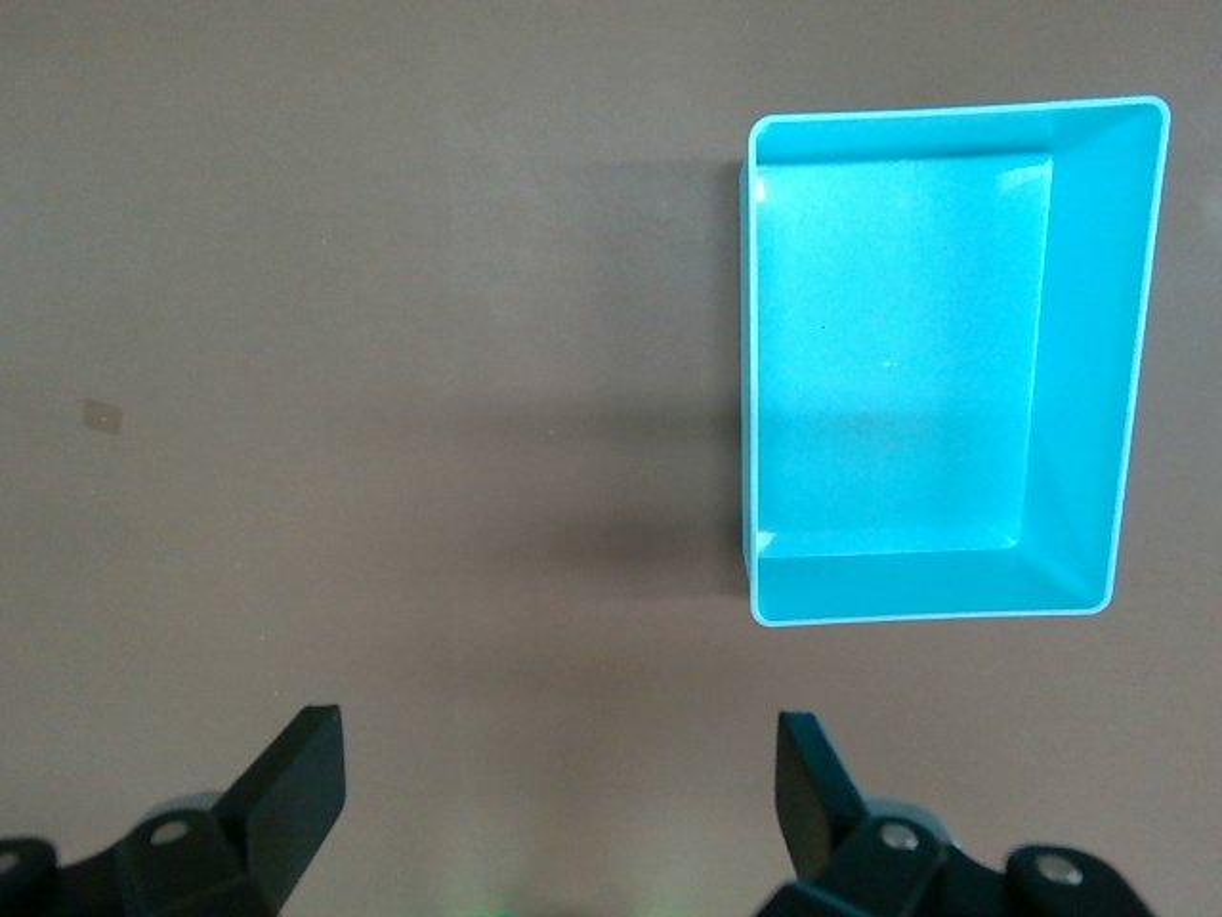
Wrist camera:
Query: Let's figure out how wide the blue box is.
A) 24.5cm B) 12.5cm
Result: A)
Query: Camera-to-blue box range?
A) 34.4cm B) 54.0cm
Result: B)
